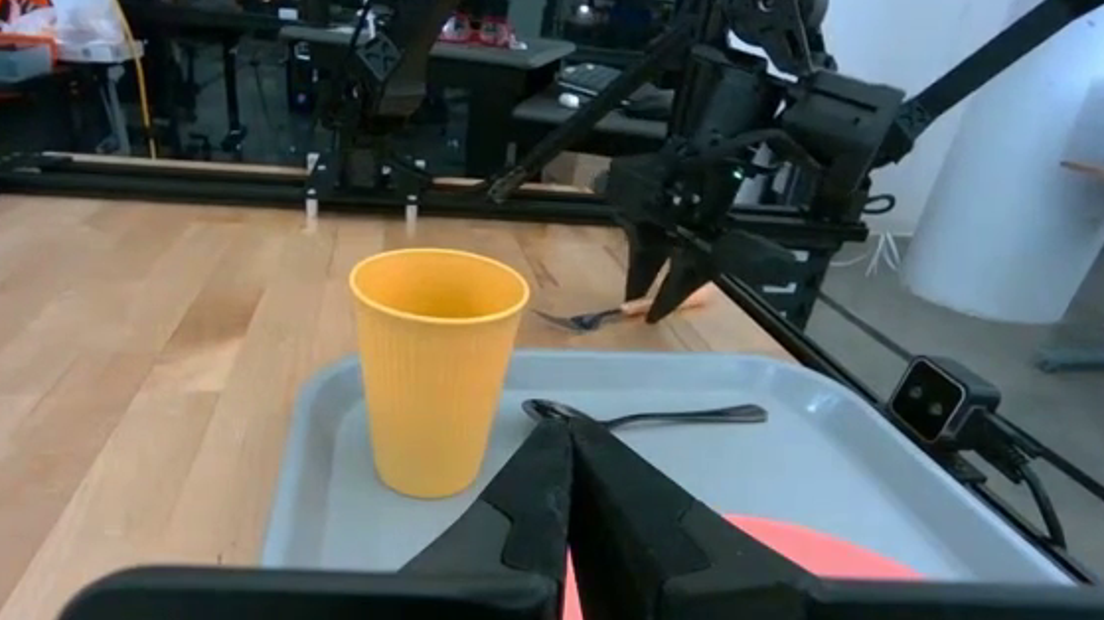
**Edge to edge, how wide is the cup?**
6.6 cm.

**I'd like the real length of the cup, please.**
12.4 cm.

